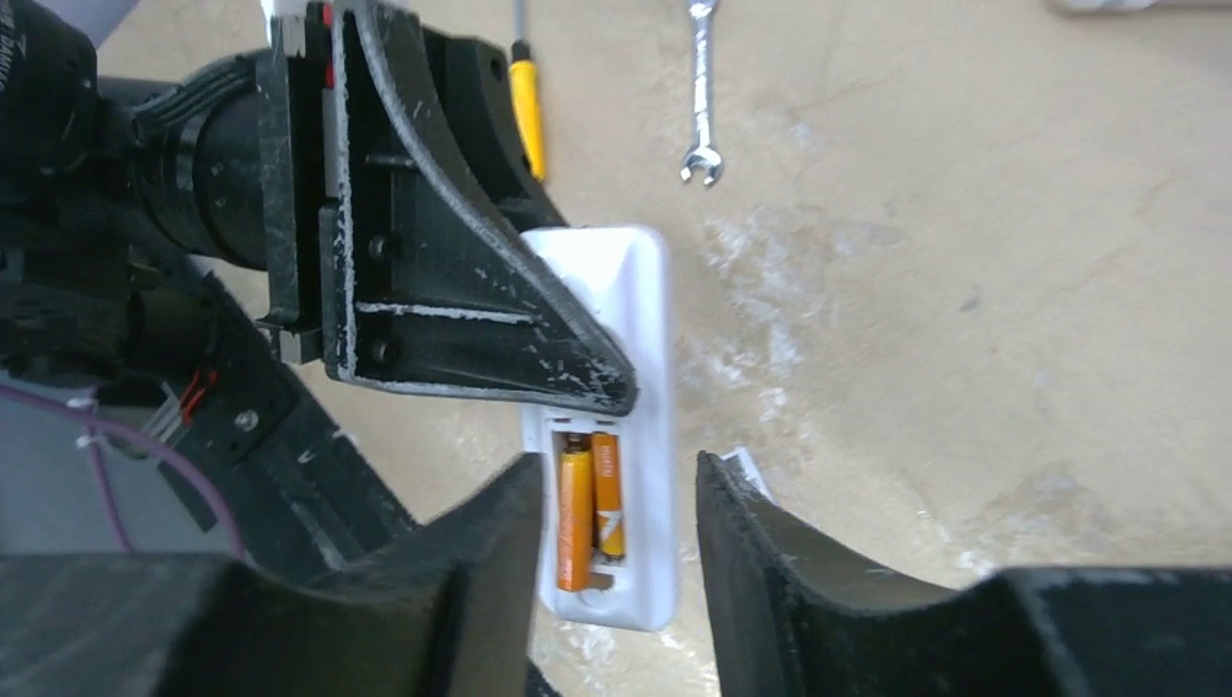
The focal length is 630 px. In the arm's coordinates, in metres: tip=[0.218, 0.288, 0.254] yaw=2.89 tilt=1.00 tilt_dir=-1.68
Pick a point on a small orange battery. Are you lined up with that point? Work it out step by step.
Small orange battery: at (605, 446)
Spot straight below the gripper: (652, 467)
Error right in the picture ≈ -0.014 m
Error up in the picture ≈ 0.007 m
Picture right, in the arm's axes = (cos(yaw), sin(yaw)) = (cos(2.89), sin(2.89)) = (-0.969, 0.249)
Picture up, in the arm's axes = (-sin(yaw), cos(yaw)) = (-0.249, -0.969)
Move = error right * picture right + error up * picture up = -0.014 * (-0.969, 0.249) + 0.007 * (-0.249, -0.969) = (0.012, -0.010) m
New position = tip + move = (0.218, 0.288) + (0.012, -0.010) = (0.230, 0.278) m
Distance to move = sqrt(0.012^2 + (-0.010)^2) = 0.016 m
Lined up (within 0.02 m)? 0.016 < 0.02, so yes
